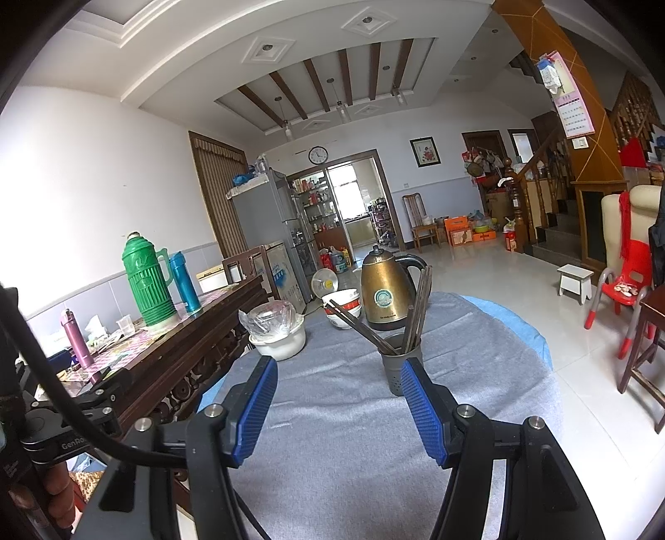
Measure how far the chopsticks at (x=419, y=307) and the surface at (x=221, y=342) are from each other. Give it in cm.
Around 67 centimeters.

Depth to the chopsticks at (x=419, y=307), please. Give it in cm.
Around 45 centimeters.

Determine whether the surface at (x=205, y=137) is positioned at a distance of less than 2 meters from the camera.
No.

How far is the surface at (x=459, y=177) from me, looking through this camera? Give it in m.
Around 4.20 meters.

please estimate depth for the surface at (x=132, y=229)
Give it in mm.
Around 1416 millimeters.

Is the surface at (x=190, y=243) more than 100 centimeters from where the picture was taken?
Yes.

